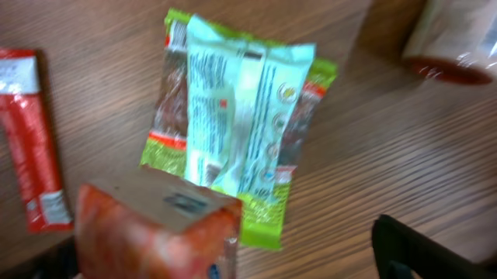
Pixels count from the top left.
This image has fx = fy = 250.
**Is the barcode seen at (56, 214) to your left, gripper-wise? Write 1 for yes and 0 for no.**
1

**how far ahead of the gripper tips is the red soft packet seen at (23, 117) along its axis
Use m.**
~0.102 metres

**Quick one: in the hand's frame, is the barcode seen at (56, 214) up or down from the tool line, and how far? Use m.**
Down: 0.081 metres

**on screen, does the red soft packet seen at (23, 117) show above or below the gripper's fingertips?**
Above

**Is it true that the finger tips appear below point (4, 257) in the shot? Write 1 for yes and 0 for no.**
0

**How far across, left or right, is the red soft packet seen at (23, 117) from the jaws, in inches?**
Left: 6.5 inches

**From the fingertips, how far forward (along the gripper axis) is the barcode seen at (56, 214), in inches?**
~3.7 inches

